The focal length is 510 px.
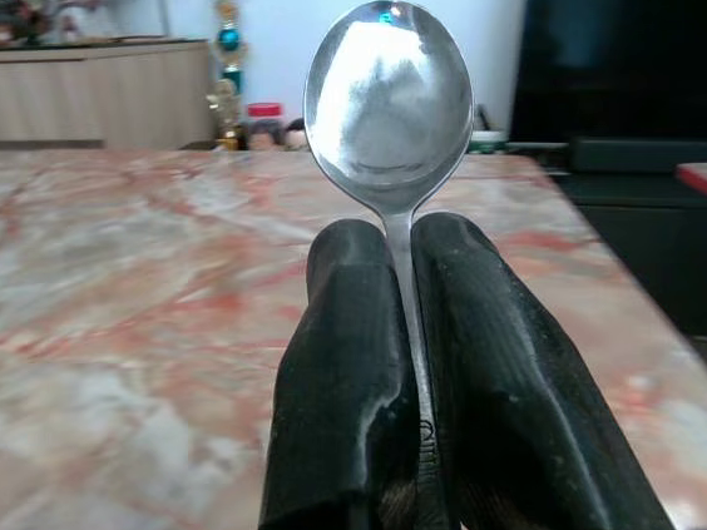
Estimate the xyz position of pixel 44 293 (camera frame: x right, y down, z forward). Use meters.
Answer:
(-0.257, 0.024, 0.415)

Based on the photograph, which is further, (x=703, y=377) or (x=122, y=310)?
(x=122, y=310)

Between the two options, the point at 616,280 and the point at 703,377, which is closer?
the point at 703,377

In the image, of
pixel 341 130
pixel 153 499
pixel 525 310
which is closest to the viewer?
pixel 525 310

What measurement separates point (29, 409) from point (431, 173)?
28.6 centimetres

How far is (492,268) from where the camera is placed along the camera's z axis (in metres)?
0.08

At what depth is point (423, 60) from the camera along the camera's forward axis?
11.7 centimetres

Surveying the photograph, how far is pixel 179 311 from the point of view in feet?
1.27

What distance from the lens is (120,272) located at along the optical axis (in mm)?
450

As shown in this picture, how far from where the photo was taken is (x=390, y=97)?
0.12 m

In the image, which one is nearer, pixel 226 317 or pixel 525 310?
pixel 525 310

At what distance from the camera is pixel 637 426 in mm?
273

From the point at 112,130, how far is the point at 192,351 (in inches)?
34.86

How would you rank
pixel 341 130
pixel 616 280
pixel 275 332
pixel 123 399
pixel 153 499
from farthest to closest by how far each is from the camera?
1. pixel 616 280
2. pixel 275 332
3. pixel 123 399
4. pixel 153 499
5. pixel 341 130

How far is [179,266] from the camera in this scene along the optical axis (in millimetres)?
459

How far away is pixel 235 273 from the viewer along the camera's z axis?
44.4 cm

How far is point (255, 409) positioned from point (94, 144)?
95.4cm

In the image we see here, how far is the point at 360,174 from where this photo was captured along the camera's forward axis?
0.388 feet

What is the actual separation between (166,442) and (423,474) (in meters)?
0.23

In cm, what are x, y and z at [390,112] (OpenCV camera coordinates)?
(0.8, -3.6, 11.7)

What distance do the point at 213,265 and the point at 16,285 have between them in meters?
0.17

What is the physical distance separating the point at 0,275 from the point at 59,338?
0.15m

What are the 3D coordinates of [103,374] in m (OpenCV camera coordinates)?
(-0.158, 0.068, 0.316)
